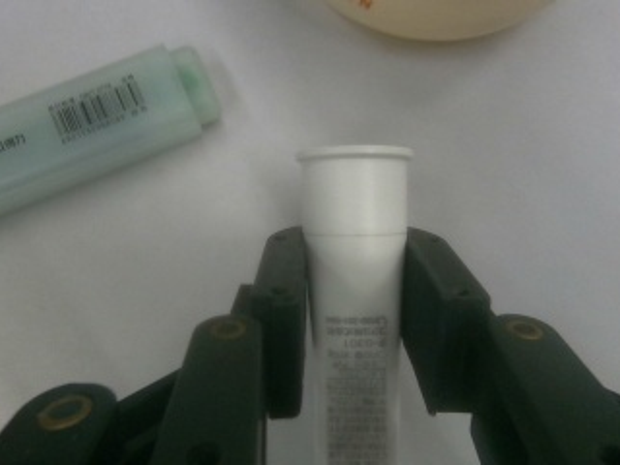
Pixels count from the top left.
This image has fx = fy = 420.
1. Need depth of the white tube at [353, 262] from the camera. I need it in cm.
7.4 cm
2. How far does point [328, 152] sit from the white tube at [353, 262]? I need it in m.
0.020 m
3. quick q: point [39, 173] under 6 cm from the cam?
no
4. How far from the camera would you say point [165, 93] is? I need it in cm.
10.7 cm
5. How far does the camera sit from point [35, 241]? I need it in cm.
11.7 cm
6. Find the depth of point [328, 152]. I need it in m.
0.072 m
